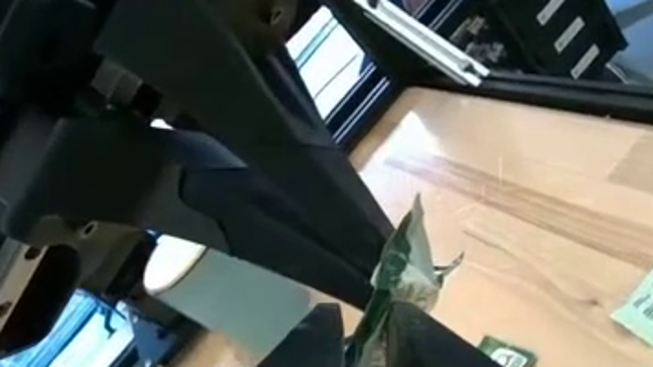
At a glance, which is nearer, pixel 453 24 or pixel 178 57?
pixel 178 57

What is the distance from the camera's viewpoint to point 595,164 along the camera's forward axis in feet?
1.36

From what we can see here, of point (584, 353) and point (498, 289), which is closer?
point (584, 353)

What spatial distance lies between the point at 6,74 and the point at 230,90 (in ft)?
0.14

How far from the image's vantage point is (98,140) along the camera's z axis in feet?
0.39

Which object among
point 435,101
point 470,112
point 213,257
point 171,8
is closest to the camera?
point 171,8

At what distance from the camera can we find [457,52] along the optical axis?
58.4 cm

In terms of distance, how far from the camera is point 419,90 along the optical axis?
0.65 metres

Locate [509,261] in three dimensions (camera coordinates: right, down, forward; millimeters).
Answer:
(122, 53, 405)

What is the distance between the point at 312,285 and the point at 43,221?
0.06 metres

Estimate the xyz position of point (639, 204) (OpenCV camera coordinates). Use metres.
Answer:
(0.188, 0.013, 0.368)

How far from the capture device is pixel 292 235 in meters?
0.12

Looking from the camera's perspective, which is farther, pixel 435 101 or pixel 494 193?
pixel 435 101

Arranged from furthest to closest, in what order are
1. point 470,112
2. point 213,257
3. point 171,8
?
point 470,112 → point 213,257 → point 171,8

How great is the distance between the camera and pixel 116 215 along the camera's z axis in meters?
0.13

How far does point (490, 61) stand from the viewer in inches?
27.10

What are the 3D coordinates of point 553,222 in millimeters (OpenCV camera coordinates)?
(150, 27, 404)

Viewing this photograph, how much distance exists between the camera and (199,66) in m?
0.12

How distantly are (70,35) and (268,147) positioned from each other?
45mm

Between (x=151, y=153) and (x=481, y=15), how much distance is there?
2.012 ft

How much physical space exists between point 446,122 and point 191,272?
27.9cm

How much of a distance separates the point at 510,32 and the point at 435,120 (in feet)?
0.59

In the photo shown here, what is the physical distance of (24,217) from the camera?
120 millimetres
